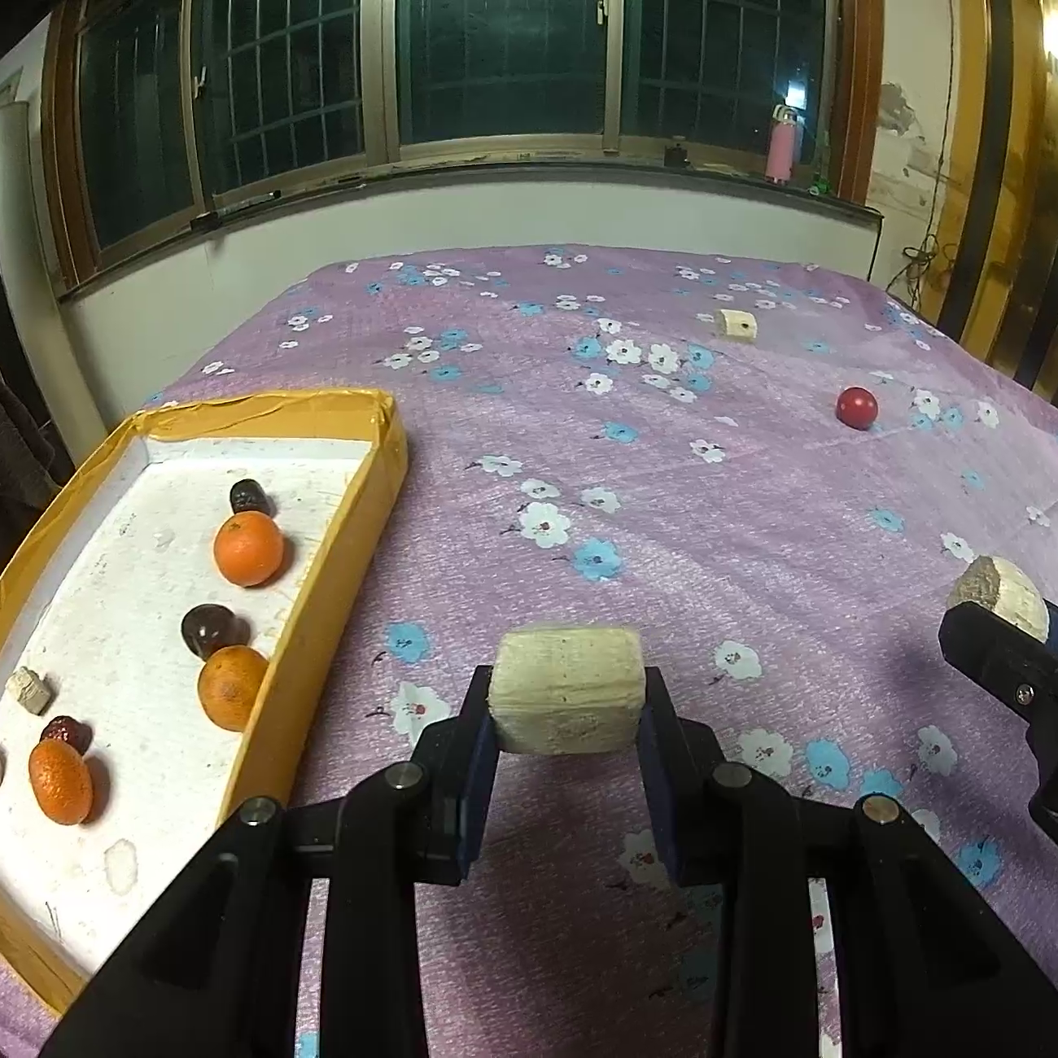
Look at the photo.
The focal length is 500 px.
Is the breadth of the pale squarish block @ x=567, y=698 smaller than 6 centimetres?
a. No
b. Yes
b
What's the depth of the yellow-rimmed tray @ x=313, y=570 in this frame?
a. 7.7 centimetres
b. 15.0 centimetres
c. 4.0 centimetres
b
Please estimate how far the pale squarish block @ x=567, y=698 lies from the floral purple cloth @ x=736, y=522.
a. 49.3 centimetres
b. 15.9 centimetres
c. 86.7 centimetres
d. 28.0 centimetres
b
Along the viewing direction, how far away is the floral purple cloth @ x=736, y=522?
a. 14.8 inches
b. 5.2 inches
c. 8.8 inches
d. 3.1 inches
c
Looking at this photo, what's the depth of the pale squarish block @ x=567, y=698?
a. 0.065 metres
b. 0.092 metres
b
